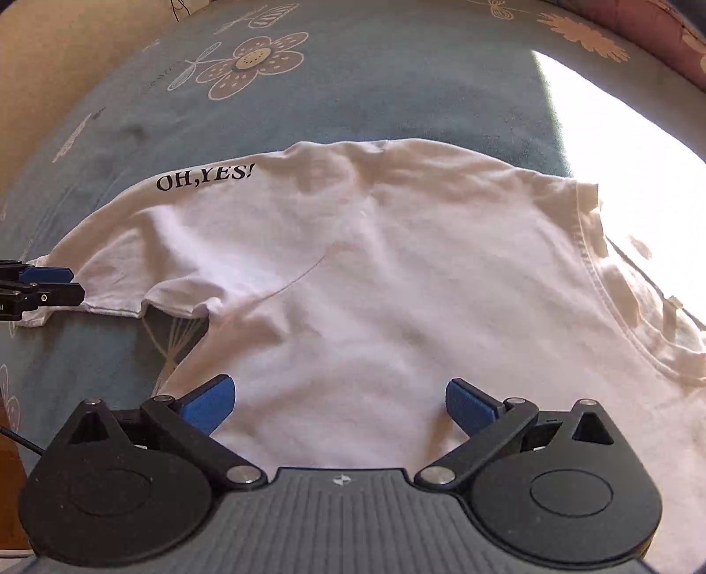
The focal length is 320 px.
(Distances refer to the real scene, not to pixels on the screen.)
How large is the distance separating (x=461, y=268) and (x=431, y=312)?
0.032m

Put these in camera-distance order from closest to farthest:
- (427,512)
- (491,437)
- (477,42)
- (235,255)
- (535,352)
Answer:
(427,512) → (491,437) → (535,352) → (235,255) → (477,42)

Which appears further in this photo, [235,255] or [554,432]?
[235,255]

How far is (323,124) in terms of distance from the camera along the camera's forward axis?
24.2cm

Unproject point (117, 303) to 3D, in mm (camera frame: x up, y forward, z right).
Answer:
(0, 218, -177)

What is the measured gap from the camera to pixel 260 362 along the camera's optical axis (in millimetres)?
178

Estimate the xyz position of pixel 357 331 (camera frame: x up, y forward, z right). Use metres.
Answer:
(-0.015, 0.174, 0.008)

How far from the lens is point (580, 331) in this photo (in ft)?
0.483

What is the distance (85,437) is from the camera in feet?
0.212

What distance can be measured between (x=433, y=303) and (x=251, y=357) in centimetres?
10.5

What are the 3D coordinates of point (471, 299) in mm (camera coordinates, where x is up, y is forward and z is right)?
(2, 168, 70)

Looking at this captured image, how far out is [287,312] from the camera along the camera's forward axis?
18.3cm

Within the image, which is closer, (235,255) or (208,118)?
(235,255)

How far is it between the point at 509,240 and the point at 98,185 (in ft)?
1.449

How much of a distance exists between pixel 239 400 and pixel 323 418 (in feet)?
0.162

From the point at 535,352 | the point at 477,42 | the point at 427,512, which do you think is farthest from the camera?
the point at 477,42

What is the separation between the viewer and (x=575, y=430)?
66 mm

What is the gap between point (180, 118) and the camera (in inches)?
12.21

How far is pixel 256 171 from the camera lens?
9.08 inches

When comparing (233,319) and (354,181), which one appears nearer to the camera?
(233,319)

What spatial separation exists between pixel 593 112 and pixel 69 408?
540 millimetres

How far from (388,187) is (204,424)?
172 millimetres

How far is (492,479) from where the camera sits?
53mm
